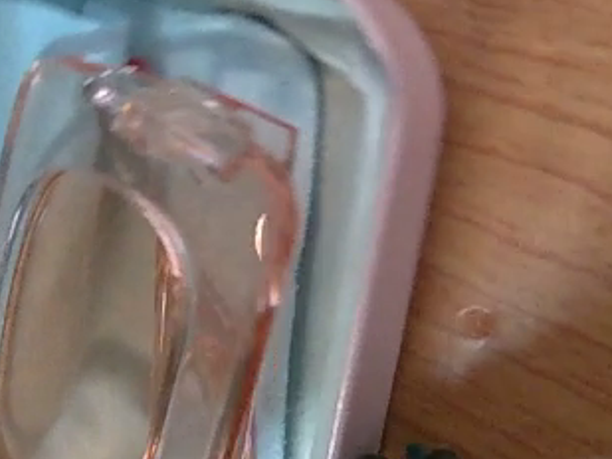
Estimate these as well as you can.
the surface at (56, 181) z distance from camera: 11.5 cm
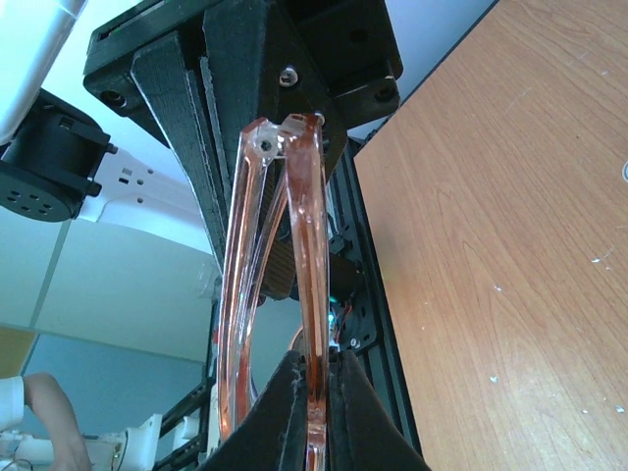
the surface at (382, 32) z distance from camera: 12.4 cm
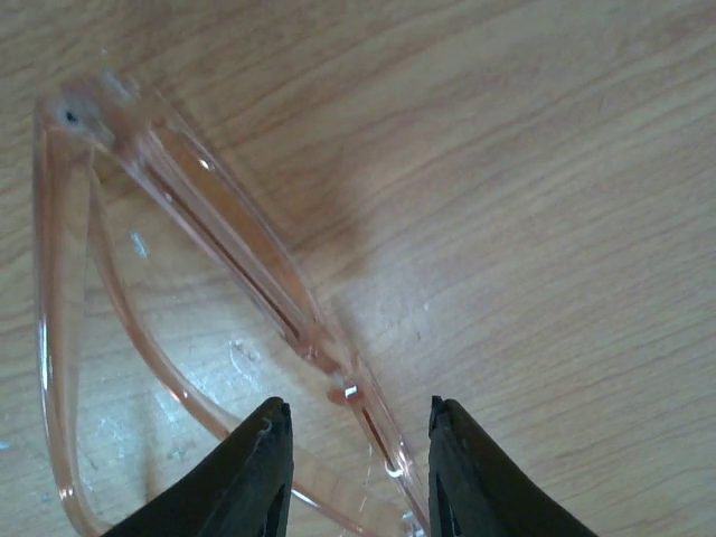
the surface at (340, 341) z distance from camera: 13.1 cm
